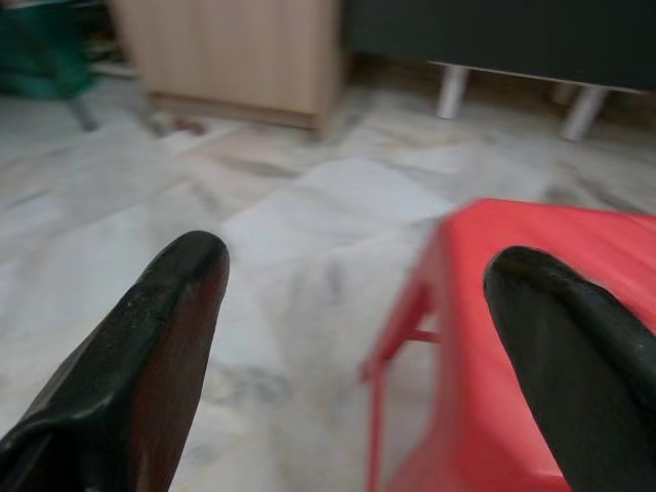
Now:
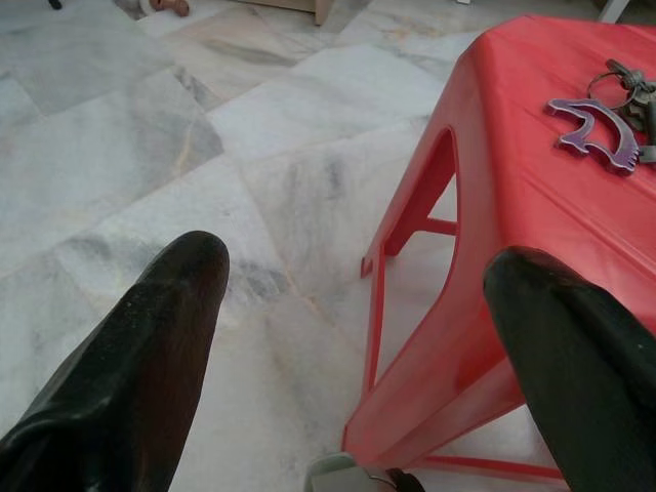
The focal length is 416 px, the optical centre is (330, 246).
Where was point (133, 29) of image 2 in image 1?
[155, 147]
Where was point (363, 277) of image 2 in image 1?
[363, 381]
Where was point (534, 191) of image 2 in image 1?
[485, 365]
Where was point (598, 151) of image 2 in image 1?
hidden
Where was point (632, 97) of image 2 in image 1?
hidden
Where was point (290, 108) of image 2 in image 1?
[294, 217]
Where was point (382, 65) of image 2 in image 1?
[376, 176]
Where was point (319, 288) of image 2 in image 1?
[321, 393]
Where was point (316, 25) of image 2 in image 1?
[316, 140]
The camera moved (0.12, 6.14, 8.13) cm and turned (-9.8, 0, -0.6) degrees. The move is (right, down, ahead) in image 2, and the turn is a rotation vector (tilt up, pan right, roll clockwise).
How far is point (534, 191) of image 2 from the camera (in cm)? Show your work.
Match in image 1: (485, 365)
Lens distortion: small
Without the rotation = (485, 365) rotated by (9.8, 0, 0.6) degrees = (479, 292)
Shift in y = 292 − 191 = 101 px
Pixels from centre = 292 − 246 = 46 px
Depth = (focal length × move down − pixels from centre × move ahead) / shift = (416 × 6.14 − 46 × 8.13) / 101 = (2554.24 − 373.98) / 101 = 2180.26 / 101 = 21.6 cm
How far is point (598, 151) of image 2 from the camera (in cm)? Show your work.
Match in image 1: hidden, so can't triangulate
Estimated depth ≈ 22.4 cm
